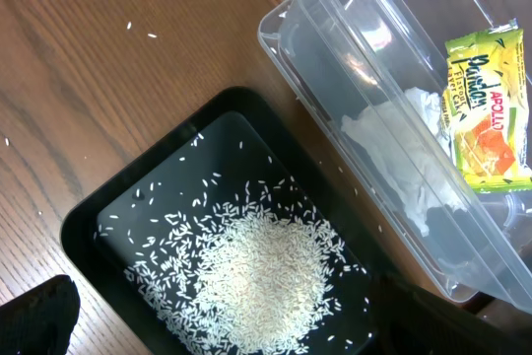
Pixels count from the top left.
Report the depth value at the snack wrapper at [485, 98]. Tell me briefly. Approximately 254 mm.
Teleop check: in the wrist view, should I jog up or down to line up with the snack wrapper at [485, 98], and how far? Tell me briefly. Just 18 mm up.
Please say if the snack wrapper at [485, 98] is on the left or right of the tool. Tell me briefly. right
